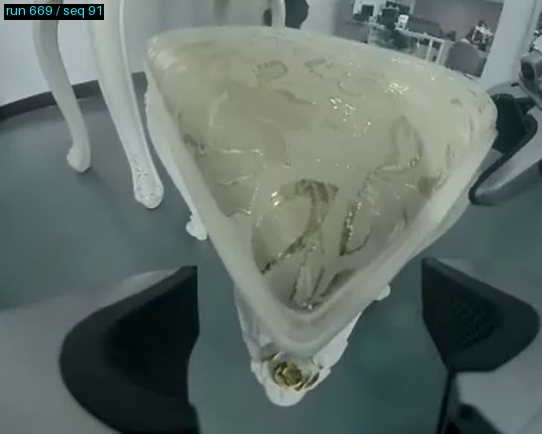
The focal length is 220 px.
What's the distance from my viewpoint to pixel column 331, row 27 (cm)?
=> 335.6 centimetres
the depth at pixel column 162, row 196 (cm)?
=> 60.6 centimetres
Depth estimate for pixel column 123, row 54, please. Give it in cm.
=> 33.6 centimetres
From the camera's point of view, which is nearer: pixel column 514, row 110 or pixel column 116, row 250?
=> pixel column 514, row 110
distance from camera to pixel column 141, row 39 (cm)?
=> 100.4 centimetres
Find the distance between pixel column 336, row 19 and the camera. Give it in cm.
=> 325.3 centimetres
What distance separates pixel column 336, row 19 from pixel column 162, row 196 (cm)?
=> 492.4 centimetres
